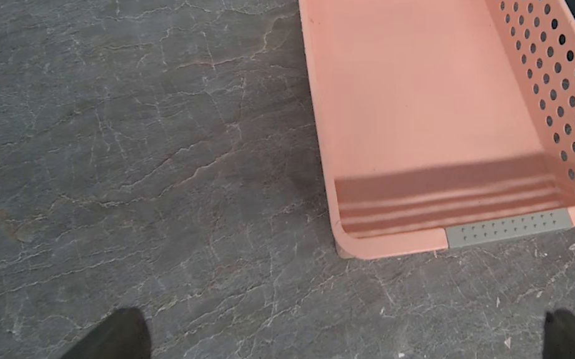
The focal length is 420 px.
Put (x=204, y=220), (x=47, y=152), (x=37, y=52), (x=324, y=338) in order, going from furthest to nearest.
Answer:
1. (x=37, y=52)
2. (x=47, y=152)
3. (x=204, y=220)
4. (x=324, y=338)

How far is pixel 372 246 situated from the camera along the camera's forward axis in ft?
0.796

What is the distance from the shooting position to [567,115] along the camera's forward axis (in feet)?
0.999

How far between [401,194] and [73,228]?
0.813ft

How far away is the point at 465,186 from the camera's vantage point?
334mm

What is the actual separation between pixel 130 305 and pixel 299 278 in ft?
0.381

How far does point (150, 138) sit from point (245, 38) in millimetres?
120

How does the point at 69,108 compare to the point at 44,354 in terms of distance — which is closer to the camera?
the point at 44,354

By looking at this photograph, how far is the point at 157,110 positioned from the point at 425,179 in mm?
232

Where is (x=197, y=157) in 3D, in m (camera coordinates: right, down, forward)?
(-0.071, -0.020, 0.356)

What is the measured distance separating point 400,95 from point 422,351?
0.188 meters

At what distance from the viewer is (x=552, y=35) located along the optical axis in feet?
1.001

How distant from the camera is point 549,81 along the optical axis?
0.318 meters

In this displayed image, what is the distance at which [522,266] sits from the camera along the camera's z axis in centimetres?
31.7

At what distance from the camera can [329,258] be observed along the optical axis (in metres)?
0.327

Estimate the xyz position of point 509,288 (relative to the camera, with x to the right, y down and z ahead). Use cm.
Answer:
(16.7, 7.5, 31.3)

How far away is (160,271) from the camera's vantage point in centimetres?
33.0

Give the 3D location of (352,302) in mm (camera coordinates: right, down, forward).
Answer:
(49, 79, 317)

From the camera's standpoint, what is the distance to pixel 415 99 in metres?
0.360

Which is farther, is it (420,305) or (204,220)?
(204,220)

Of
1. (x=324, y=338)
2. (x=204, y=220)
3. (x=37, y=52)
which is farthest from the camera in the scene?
(x=37, y=52)

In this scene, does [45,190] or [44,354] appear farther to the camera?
[45,190]

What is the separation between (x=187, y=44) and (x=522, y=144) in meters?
0.314
